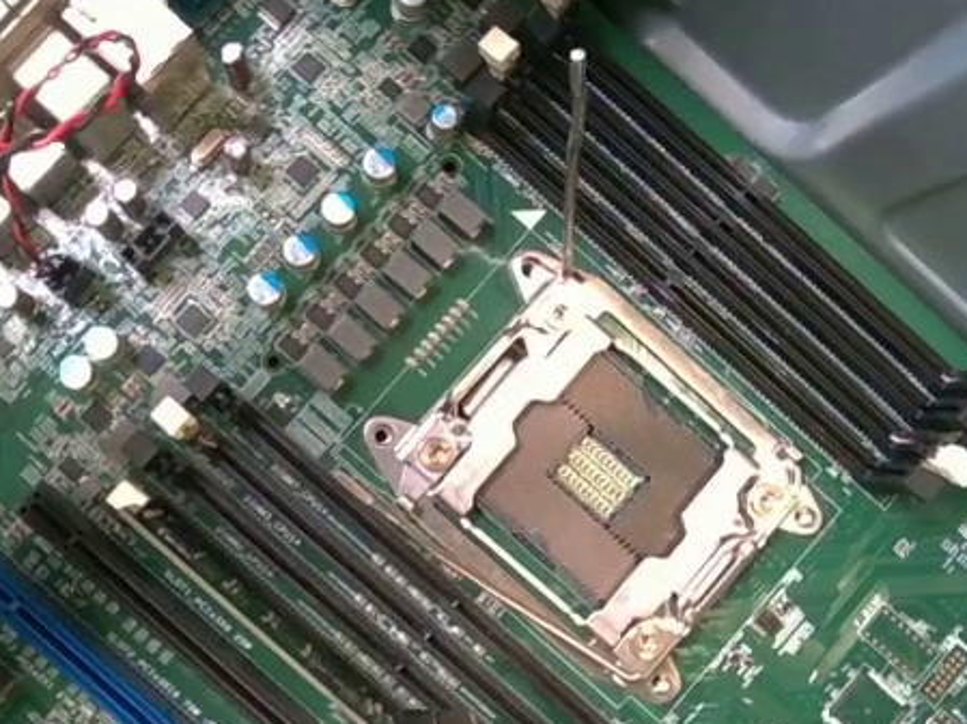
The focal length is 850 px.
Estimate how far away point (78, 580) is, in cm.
20.8
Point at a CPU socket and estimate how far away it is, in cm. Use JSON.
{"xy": [586, 477], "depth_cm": 21.3}
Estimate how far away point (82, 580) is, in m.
0.208
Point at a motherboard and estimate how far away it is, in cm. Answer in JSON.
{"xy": [253, 477], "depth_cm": 20.5}
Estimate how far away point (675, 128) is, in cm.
21.2
